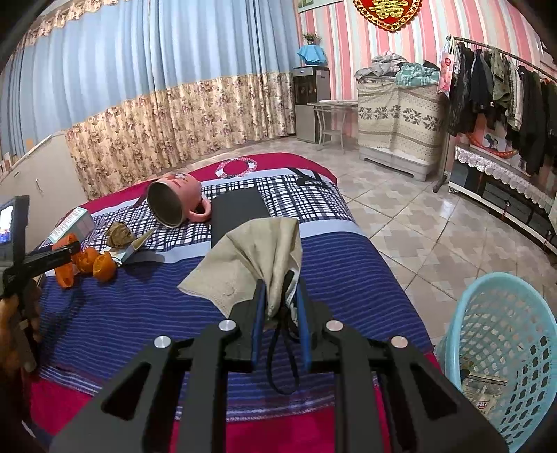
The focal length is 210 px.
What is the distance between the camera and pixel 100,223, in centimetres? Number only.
33.2
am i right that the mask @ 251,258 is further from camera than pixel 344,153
No
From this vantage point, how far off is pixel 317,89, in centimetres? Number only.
212.9
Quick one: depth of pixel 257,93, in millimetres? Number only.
2257
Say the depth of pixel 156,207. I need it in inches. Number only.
11.8
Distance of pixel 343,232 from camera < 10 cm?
No
